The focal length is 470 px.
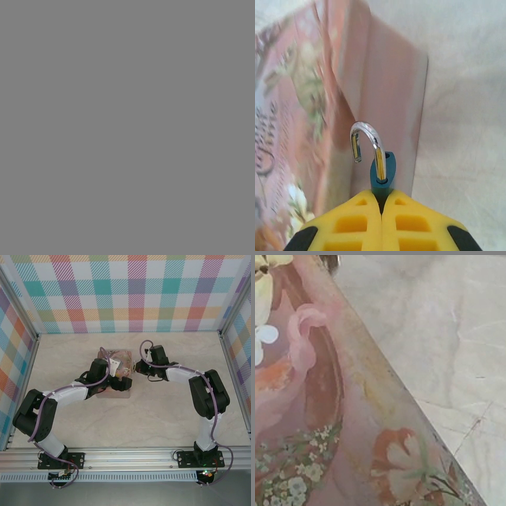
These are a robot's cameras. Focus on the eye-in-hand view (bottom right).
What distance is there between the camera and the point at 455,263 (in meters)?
0.259

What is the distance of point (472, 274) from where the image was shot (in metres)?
0.261

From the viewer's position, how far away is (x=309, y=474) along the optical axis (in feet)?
0.359

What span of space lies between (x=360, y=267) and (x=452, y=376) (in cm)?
7.2

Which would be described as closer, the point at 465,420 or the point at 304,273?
the point at 304,273

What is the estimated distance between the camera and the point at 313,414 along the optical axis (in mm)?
116

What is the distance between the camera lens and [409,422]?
126 millimetres

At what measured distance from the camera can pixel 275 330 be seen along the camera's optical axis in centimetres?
11.9

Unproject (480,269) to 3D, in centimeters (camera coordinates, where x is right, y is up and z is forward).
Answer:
(5.9, 6.4, 26.5)

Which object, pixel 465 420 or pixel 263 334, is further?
pixel 465 420

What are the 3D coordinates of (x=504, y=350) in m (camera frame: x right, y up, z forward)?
(0.068, 0.017, 0.253)

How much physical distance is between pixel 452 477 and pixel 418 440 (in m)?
0.013

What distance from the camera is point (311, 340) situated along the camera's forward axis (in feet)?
0.398

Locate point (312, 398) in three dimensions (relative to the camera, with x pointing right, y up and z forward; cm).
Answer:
(-1.7, -0.4, 11.7)

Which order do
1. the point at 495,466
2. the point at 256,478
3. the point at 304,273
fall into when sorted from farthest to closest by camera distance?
the point at 495,466, the point at 304,273, the point at 256,478

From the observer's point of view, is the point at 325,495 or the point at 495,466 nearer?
the point at 325,495

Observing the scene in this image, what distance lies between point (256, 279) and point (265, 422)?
1.48 inches

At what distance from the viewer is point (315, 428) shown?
116 millimetres

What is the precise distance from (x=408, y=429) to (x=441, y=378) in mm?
112

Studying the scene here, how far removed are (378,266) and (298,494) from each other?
0.159 metres

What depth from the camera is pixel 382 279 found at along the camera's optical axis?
237mm

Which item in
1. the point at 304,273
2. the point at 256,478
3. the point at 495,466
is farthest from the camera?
the point at 495,466

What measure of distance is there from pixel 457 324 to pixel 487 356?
0.076 feet
